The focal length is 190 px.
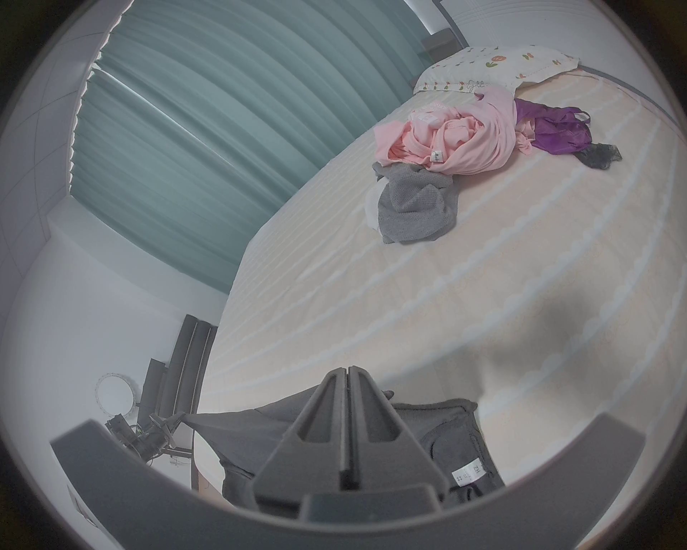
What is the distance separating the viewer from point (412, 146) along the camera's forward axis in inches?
9.36

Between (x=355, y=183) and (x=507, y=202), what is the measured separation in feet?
1.47

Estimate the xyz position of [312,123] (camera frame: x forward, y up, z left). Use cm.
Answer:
(105.3, 104.7, 21.1)

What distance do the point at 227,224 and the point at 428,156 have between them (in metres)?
1.85

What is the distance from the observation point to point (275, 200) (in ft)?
4.82

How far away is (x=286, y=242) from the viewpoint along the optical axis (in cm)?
71.6

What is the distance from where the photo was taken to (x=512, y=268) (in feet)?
0.57

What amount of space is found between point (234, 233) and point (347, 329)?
181.9 cm

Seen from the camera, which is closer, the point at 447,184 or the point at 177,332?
the point at 447,184

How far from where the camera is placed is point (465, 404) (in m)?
0.14

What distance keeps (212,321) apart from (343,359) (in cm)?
245.9

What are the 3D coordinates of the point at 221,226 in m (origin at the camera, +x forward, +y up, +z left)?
(1.581, 0.475, 1.190)

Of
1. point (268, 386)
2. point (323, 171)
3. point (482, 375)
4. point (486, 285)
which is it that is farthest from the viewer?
point (323, 171)

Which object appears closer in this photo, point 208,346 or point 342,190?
point 342,190

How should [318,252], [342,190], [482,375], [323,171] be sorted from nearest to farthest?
[482,375]
[318,252]
[342,190]
[323,171]

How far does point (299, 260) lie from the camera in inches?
21.65

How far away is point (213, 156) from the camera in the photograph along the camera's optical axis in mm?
1092

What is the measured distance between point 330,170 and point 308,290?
0.71 meters

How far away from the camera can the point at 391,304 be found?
0.27 meters

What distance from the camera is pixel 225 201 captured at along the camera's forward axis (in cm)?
139.6

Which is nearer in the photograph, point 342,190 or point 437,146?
point 437,146

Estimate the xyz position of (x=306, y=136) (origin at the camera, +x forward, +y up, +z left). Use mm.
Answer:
(1120, 981, 263)

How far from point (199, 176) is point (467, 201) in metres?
1.81
